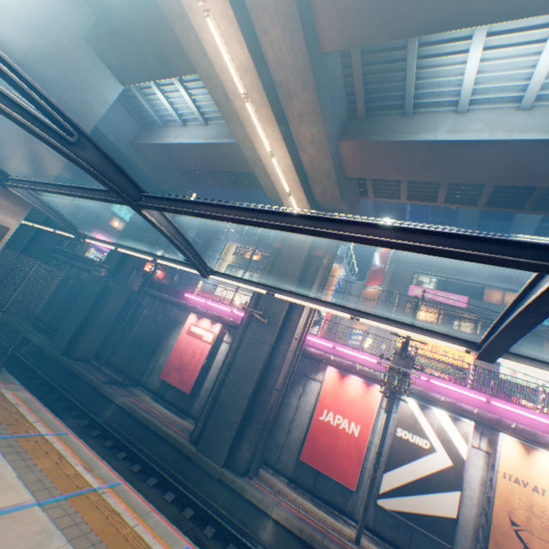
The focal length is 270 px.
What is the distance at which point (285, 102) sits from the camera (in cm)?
966

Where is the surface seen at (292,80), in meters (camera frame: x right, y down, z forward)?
(0.59, -6.24, 8.81)

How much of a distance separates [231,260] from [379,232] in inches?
1374

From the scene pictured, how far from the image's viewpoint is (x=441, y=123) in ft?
32.6

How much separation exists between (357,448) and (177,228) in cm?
1188

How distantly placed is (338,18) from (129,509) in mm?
14393

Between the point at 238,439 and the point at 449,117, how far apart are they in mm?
15504

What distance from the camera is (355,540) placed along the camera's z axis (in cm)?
1025

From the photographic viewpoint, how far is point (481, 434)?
1131 centimetres

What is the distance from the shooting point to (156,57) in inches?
434

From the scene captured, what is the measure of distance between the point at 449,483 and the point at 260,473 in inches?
309

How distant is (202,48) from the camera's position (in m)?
9.01

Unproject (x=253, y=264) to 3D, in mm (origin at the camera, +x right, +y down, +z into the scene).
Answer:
(-2768, -1299, 36156)

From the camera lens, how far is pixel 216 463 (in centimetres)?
1193

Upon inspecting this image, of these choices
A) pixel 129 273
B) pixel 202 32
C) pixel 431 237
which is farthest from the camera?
pixel 129 273

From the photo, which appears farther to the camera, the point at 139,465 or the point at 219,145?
the point at 219,145

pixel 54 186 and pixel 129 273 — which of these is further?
pixel 129 273

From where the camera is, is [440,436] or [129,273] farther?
[129,273]

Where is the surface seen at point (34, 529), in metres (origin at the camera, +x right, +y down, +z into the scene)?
(-4.84, 5.16, 5.55)

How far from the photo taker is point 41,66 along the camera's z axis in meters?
10.7

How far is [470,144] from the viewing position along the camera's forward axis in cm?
936

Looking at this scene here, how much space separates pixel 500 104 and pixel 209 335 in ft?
56.1

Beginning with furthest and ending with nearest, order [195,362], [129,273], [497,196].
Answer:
[129,273] → [195,362] → [497,196]
